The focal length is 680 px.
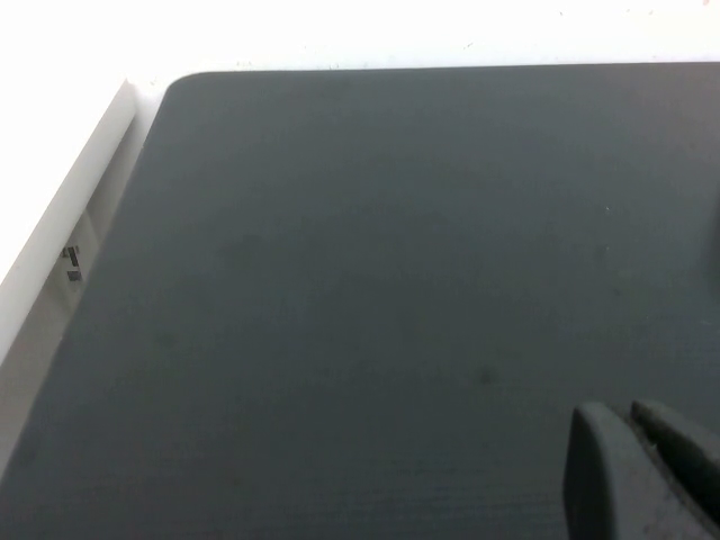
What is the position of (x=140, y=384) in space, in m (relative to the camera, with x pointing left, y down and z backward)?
(0.097, 0.045, -0.309)

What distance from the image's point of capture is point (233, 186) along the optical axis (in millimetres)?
427

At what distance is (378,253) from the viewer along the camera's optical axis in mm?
384

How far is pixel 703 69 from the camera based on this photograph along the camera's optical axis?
1.929ft

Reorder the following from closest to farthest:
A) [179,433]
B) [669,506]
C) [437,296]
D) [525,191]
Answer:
[669,506] < [179,433] < [437,296] < [525,191]

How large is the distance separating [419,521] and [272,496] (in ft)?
0.190

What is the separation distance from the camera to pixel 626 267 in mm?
383

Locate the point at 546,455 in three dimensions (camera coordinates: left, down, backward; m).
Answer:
(-0.080, 0.072, -0.289)

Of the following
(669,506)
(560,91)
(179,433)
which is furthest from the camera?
(560,91)

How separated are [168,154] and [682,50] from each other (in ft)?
1.451

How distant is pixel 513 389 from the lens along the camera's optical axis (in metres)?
0.314

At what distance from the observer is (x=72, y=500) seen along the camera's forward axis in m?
0.266

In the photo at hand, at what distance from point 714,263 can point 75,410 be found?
34.4cm

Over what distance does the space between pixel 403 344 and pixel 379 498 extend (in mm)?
84

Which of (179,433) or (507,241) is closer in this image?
(179,433)

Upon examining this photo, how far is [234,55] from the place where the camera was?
56.9 centimetres

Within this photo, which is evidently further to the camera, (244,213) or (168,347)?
(244,213)

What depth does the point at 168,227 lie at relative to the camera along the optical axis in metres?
0.393

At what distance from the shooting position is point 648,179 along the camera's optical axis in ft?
1.484

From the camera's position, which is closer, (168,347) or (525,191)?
(168,347)

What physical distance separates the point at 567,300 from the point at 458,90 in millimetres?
243

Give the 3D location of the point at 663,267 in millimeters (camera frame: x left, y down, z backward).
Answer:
(-172, -10, -385)

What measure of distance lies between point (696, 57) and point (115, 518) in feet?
1.930
